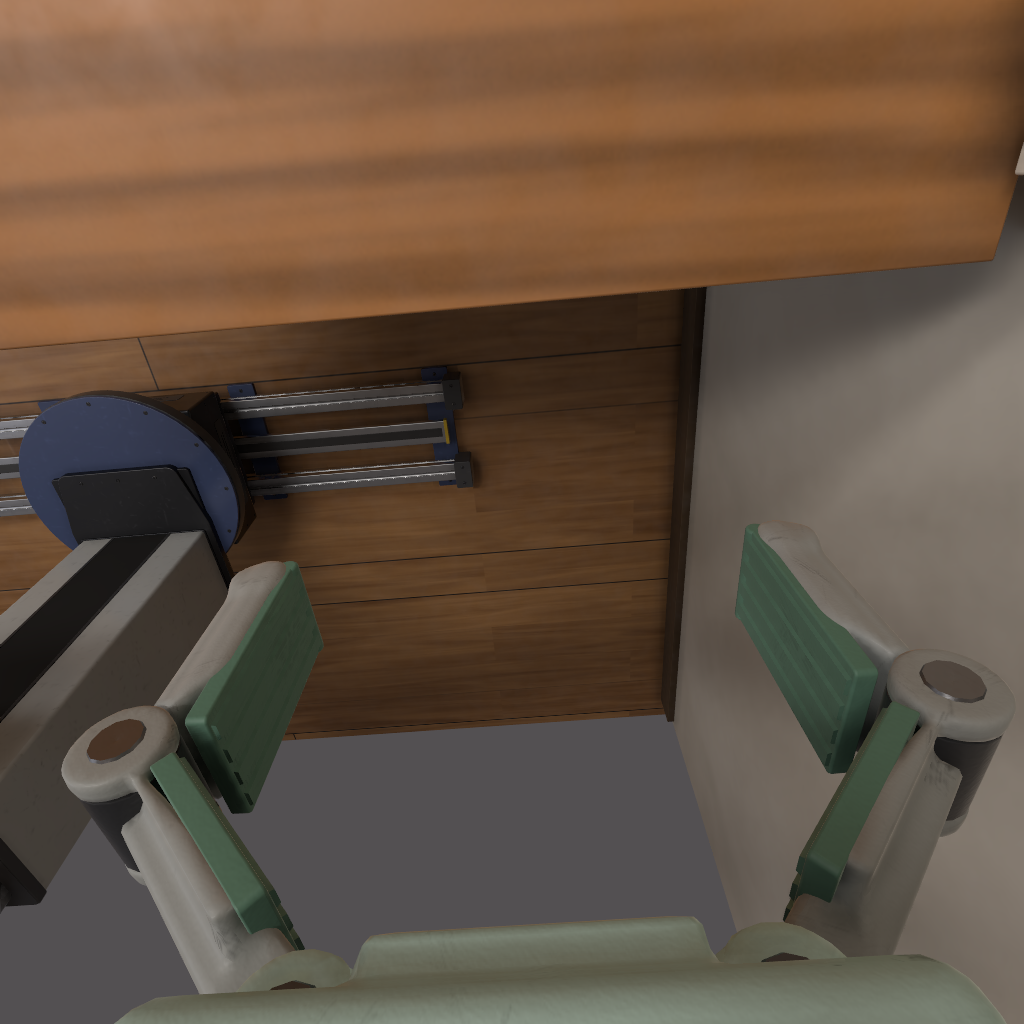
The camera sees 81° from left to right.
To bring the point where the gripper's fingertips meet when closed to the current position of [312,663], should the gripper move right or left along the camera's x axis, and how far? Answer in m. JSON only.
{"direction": "left", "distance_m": 0.047}

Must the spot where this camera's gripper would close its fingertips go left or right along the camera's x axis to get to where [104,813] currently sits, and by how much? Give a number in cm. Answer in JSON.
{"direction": "left", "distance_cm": 6.1}

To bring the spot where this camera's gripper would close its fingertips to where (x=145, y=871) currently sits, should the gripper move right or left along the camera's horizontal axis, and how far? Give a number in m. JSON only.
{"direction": "left", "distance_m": 0.052}

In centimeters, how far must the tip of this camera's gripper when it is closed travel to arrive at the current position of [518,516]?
142.7

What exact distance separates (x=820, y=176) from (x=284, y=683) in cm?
40.5

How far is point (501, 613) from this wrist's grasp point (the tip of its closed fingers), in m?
1.61

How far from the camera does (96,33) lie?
12.55 inches

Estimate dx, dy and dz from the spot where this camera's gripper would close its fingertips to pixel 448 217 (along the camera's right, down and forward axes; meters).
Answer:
(-0.041, -0.196, 0.230)

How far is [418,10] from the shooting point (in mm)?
316

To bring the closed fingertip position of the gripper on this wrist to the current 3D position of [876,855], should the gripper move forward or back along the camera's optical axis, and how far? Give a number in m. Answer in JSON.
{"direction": "back", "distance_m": 0.069}

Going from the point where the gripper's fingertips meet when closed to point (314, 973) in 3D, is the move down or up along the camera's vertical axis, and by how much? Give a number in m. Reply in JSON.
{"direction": "down", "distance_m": 0.030}

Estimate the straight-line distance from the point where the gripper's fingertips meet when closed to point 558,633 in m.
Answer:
1.67

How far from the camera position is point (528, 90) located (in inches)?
13.14

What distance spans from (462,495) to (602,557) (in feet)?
1.38

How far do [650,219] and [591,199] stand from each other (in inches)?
1.52

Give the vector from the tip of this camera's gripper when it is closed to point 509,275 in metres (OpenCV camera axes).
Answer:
(-0.004, -0.168, 0.247)

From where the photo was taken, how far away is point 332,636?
1.76m

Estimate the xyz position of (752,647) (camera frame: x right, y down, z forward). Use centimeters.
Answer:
(44.3, 25.0, 110.1)

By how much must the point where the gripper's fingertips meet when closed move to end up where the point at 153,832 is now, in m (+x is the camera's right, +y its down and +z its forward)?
(-0.052, 0.028, -0.052)

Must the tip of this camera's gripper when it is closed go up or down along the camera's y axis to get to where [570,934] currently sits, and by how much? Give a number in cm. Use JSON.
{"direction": "down", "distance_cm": 2.2}
